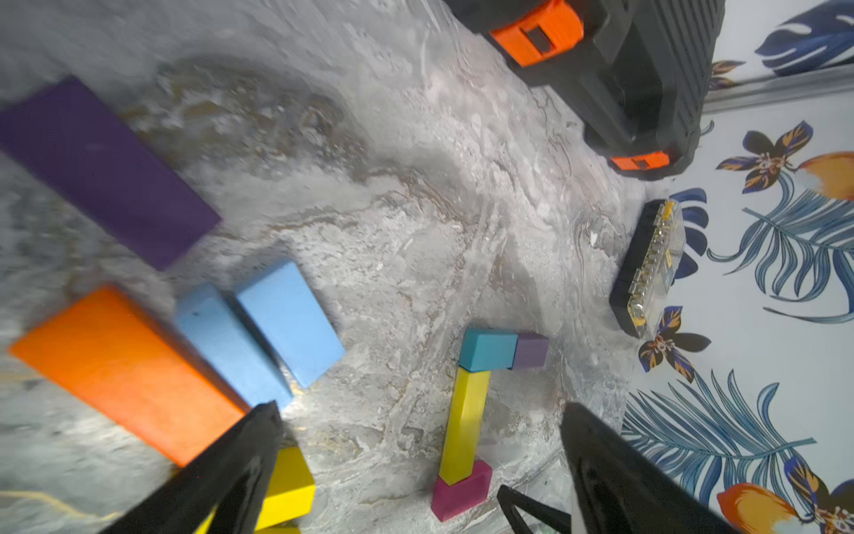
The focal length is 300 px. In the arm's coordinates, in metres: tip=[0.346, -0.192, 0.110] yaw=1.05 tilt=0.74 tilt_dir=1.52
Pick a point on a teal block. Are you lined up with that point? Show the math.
Teal block: at (487, 350)
Where the gripper would land if it went straight down: (322, 335)
Gap right in the picture ≈ 0.139 m
Gap up in the picture ≈ -0.051 m
Picture right, in the arm's axes = (cos(yaw), sin(yaw)) = (cos(1.05), sin(1.05)) = (0.498, 0.867)
Picture up, in the arm's axes = (-sin(yaw), cos(yaw)) = (-0.867, 0.498)
Move = gap right × picture right + gap up × picture up = 0.139 × (0.498, 0.867) + (-0.051) × (-0.867, 0.498) = (0.113, 0.095) m
Target = tip + move = (0.346, -0.192) + (0.113, 0.095) = (0.459, -0.097) m
Distance to move = √(0.113² + 0.095²) = 0.148 m
Lined up (within 0.02 m)? 0.148 ≥ 0.02, so no
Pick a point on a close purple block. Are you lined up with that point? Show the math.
Close purple block: at (106, 171)
Where the gripper would land if it went straight down: (322, 335)
Gap right in the picture ≈ -0.072 m
Gap up in the picture ≈ 0.075 m
Picture right, in the arm's axes = (cos(yaw), sin(yaw)) = (cos(1.05), sin(1.05)) = (0.498, 0.867)
Picture up, in the arm's axes = (-sin(yaw), cos(yaw)) = (-0.867, 0.498)
Move = gap right × picture right + gap up × picture up = -0.072 × (0.498, 0.867) + 0.075 × (-0.867, 0.498) = (-0.101, -0.025) m
Target = tip + move = (0.346, -0.192) + (-0.101, -0.025) = (0.245, -0.217) m
Distance to move = √((-0.101)² + (-0.025)²) = 0.104 m
Lined up (within 0.02 m)? 0.104 ≥ 0.02, so no
